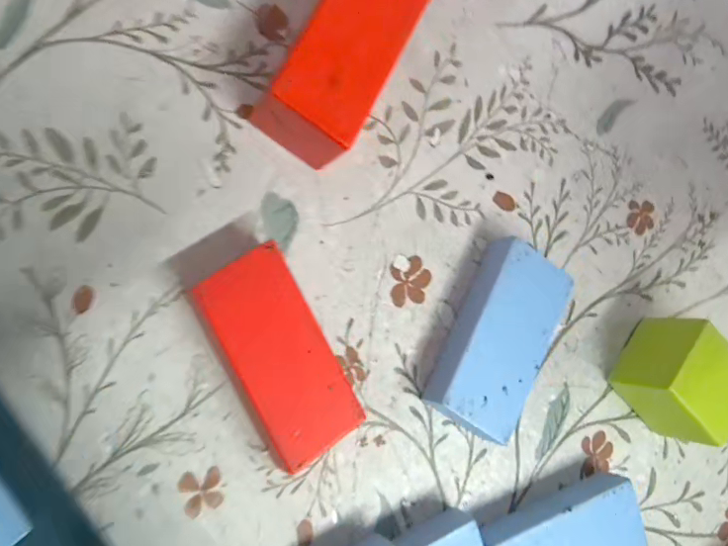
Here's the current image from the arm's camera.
- For my lab report, what is the width of the red block at (251, 304), in cm?
= 2.8
- Give me the range from the camera to the red block at (251, 304). (in cm)
= 19.3
- Please, the length of the red block at (251, 304), in cm?
= 5.8
